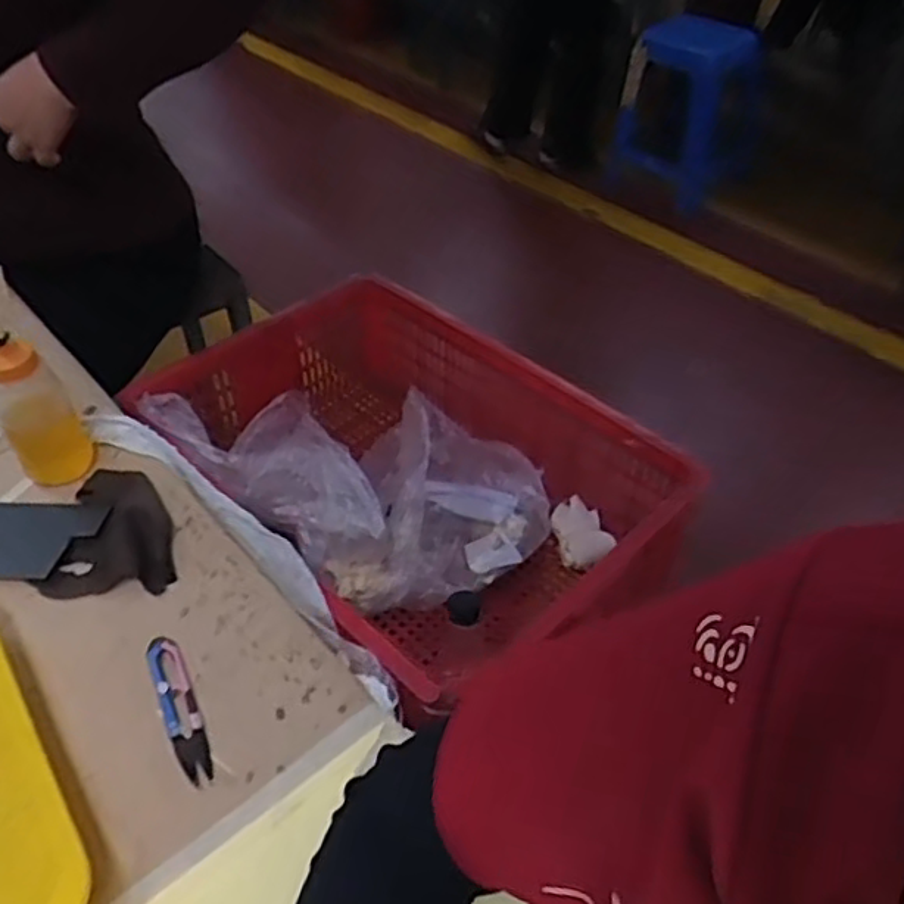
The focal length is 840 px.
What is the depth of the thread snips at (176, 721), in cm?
50.9
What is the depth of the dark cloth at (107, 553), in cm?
60.0
